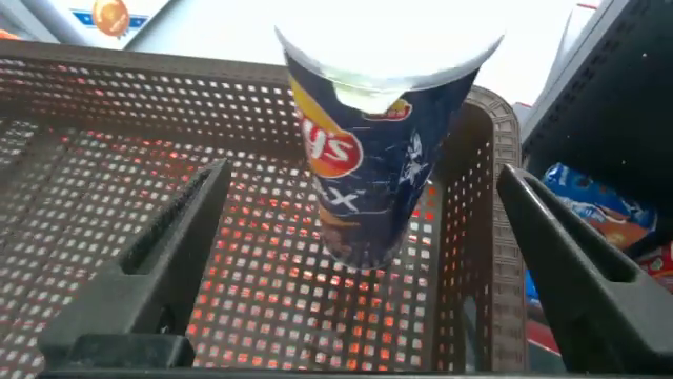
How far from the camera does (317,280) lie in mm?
279

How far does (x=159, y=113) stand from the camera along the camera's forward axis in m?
0.313

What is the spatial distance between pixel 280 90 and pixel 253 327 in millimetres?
184

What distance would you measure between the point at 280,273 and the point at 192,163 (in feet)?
0.451

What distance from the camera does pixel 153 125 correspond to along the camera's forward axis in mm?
328

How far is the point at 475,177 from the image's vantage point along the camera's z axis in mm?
251

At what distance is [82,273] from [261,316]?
157 mm

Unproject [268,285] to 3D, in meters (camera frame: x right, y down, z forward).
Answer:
(-0.055, 0.074, 0.278)

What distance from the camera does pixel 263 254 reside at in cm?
28.9

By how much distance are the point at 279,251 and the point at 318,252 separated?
3.3cm

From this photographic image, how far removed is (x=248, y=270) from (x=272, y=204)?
0.197 ft

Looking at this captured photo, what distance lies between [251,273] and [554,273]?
0.761 feet

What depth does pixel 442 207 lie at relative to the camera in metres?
0.302

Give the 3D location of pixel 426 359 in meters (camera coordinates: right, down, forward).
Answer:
(0.066, 0.120, 0.248)

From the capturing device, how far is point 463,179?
276 millimetres

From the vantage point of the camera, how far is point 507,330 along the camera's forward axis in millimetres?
179

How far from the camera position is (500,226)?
8.11 inches

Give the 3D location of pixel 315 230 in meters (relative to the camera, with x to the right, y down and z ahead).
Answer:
(-0.017, 0.031, 0.297)
